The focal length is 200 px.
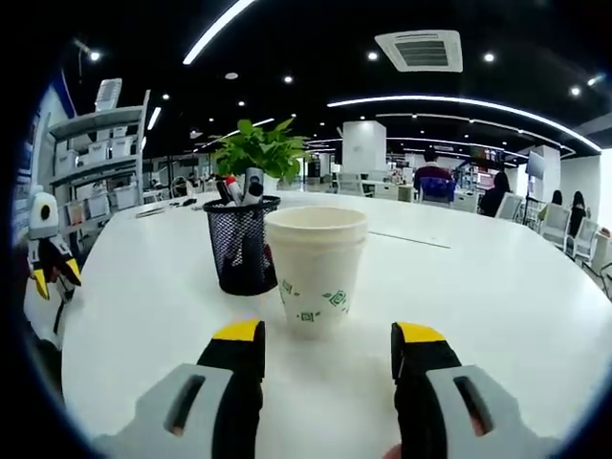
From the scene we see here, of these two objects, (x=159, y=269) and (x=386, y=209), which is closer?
(x=159, y=269)

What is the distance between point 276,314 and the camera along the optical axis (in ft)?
0.592

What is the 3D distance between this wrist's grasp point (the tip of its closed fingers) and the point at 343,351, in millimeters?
37

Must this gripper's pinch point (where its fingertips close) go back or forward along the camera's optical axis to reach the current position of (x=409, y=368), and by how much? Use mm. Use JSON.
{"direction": "back", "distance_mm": 67}

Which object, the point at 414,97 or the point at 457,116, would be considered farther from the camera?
the point at 457,116

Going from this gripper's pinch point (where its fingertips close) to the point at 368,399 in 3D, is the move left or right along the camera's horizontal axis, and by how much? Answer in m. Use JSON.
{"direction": "right", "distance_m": 0.018}

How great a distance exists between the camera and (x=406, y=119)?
176.00 inches

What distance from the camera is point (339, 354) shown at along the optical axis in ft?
0.442

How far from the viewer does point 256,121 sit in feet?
15.283

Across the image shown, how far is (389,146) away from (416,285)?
5526 mm

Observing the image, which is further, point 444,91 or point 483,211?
point 444,91

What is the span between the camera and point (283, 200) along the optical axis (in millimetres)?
906

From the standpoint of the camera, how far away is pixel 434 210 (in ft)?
2.426

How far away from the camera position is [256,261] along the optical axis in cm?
19.6

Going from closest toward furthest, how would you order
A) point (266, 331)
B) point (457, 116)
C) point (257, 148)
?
1. point (266, 331)
2. point (257, 148)
3. point (457, 116)

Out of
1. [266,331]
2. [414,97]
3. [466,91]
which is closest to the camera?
[266,331]

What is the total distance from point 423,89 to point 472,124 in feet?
7.871

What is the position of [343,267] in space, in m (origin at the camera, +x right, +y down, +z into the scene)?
(0.013, 0.021, 0.125)

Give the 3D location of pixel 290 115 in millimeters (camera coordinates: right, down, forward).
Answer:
(-819, -3052, 4494)

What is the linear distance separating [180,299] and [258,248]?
0.386 ft

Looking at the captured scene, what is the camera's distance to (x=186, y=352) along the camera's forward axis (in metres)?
0.116

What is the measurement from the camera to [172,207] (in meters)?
0.825

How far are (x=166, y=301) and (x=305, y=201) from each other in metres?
0.735

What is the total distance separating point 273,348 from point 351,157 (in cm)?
517.3

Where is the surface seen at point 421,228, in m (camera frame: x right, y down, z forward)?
(0.255, -0.016, 0.478)

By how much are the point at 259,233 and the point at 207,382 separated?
156 mm

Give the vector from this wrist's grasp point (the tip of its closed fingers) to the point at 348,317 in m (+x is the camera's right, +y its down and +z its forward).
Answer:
(0.013, 0.023, 0.050)
